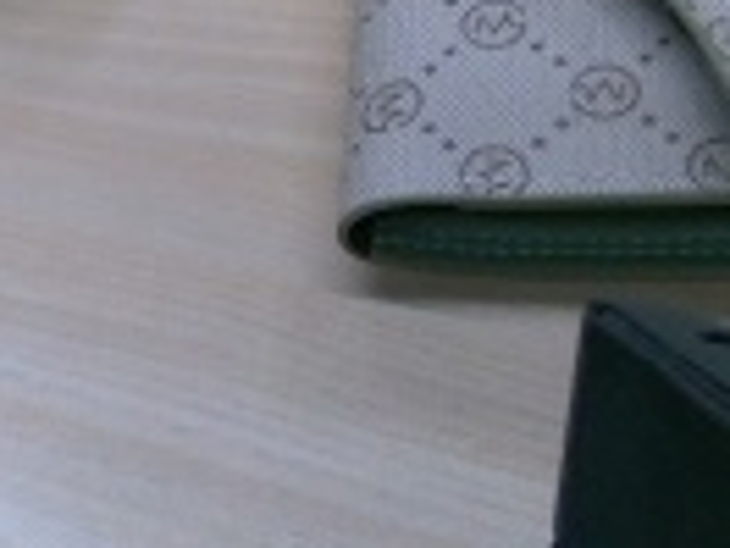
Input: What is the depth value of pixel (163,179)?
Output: Depth: 19.0 cm.
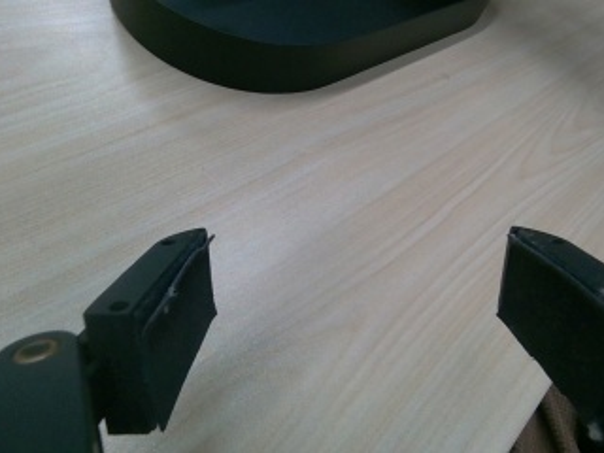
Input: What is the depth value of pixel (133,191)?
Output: Depth: 16.5 cm.
